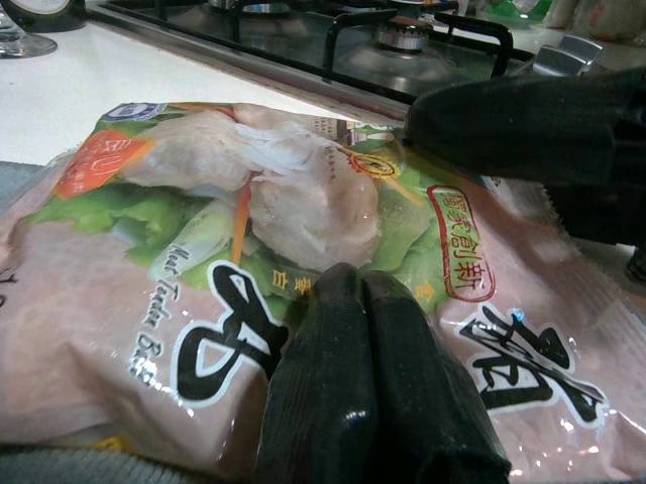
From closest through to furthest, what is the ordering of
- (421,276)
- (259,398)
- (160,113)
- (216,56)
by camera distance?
(259,398) < (421,276) < (160,113) < (216,56)

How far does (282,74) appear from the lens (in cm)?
31.1

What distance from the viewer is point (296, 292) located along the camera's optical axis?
10.1 cm

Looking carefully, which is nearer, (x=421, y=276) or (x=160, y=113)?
(x=421, y=276)

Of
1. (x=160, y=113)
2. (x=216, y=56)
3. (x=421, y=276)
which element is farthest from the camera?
(x=216, y=56)

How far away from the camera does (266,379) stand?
0.274ft

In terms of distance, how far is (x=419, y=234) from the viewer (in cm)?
11.5

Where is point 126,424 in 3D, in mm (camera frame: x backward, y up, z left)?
(-76, -34, 37)

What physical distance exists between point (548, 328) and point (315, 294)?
0.207 ft

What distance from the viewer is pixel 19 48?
0.333 metres

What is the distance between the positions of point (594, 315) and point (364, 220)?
6.6cm

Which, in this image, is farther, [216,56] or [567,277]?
[216,56]

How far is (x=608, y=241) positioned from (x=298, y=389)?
0.138m

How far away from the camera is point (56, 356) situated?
0.244ft

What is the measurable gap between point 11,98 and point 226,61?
15.4 centimetres

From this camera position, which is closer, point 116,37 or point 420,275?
point 420,275

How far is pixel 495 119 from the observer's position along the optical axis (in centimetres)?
11.1

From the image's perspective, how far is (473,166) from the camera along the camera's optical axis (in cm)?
13.2

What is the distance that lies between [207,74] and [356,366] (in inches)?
12.47

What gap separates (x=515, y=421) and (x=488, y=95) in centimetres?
8.3

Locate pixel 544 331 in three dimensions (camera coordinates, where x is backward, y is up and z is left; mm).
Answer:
(-104, -22, -56)

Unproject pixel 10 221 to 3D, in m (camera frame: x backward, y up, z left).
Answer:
(-0.107, 0.006, 0.083)

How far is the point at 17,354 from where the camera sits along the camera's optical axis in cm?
7.3
